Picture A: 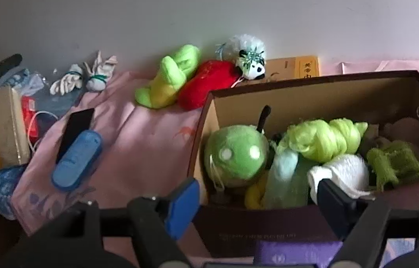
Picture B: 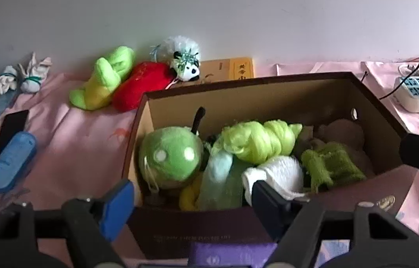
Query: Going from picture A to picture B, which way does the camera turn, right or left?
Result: right
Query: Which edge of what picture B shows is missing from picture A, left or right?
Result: right
